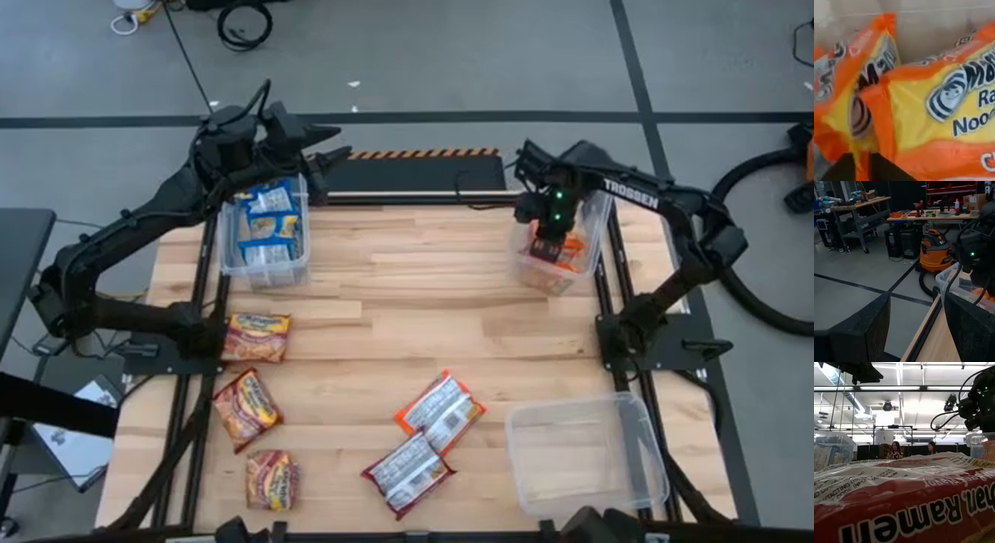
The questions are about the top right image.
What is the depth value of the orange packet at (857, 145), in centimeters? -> Maybe 11 cm.
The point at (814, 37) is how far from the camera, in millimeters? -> That's 188 mm.
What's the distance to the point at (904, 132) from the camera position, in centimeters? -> Somewhere near 12 cm.
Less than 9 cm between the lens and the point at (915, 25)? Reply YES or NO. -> NO
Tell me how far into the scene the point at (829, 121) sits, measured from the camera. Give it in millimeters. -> 101 mm.
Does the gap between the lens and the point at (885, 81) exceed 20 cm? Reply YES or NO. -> NO
